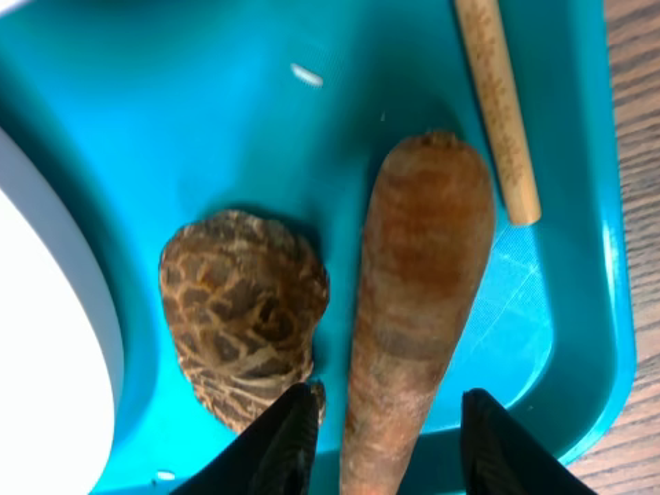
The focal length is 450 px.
Would the right arm have the shorter reach to the large round white plate at pixel (18, 428), if arms stood at the photo's left and right edges?
[A] no
[B] yes
Answer: A
To slide the large round white plate at pixel (18, 428) to the horizontal centre of the photo, which way should it move, right or left?
[A] left
[B] right
Answer: B
